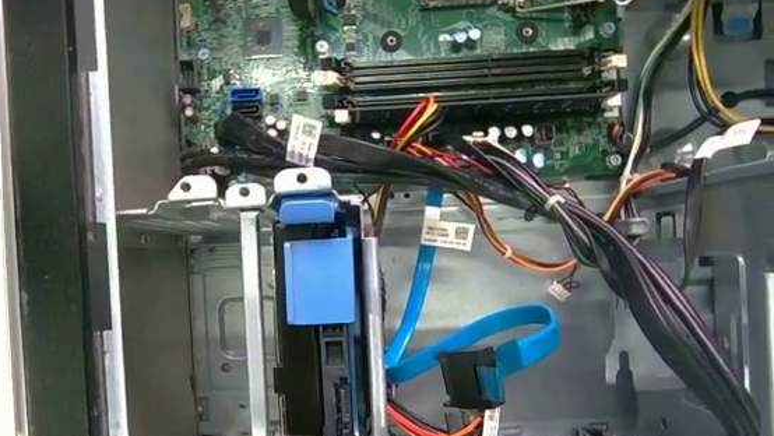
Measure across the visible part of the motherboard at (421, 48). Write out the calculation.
Real size: about 24.0 cm
Endpoints: (179, 48), (616, 48)
Size in the image = 616 - 179 = 437 px
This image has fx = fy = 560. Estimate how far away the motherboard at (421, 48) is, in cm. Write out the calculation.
Distance = focal length * real size / size in the image = 560 * 24.0 / 437 = 30.8 cm
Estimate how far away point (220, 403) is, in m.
0.328
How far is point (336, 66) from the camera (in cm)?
29.7
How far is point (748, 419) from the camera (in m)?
0.187
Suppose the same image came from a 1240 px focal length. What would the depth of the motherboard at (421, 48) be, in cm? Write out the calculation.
Distance = focal length * real size / size in the image = 1240 * 24.0 / 437 = 68.1 cm
